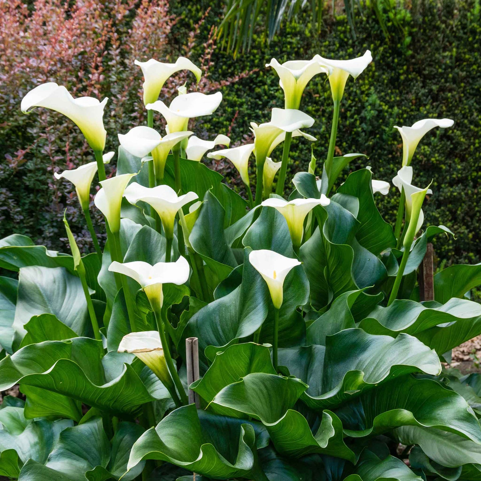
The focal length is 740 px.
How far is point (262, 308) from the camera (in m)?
1.36
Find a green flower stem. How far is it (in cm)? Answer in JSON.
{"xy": [124, 281], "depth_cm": 139.9}
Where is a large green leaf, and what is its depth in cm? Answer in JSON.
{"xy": [368, 214], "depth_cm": 171.2}
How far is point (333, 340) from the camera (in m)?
1.38
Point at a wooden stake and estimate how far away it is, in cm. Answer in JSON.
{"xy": [192, 367], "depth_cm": 129.4}
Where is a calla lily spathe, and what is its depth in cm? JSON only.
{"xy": [71, 110], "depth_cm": 134.1}
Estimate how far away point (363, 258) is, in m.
1.63
